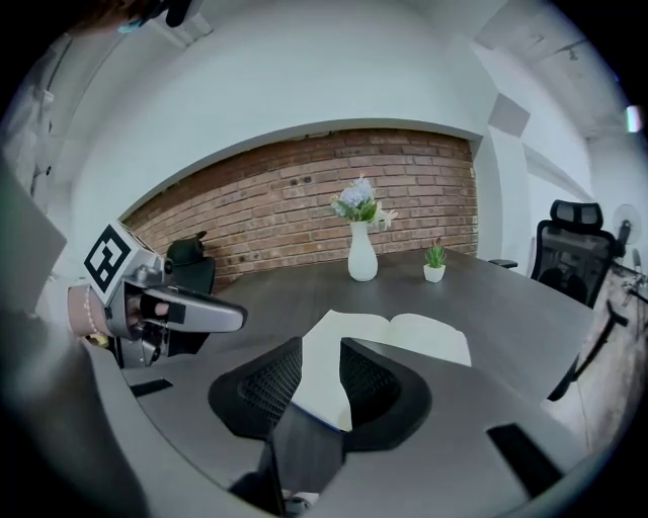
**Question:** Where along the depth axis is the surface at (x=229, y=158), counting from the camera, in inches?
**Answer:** 27.1 inches

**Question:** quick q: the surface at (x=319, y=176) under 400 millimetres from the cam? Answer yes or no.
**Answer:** No

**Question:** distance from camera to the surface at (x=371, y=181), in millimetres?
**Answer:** 710 millimetres

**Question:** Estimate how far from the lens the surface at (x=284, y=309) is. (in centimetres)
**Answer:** 41.4 centimetres

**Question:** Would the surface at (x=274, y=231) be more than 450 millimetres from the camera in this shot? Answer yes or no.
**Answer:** Yes

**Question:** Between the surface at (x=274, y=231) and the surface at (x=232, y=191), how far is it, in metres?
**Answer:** 0.341 metres

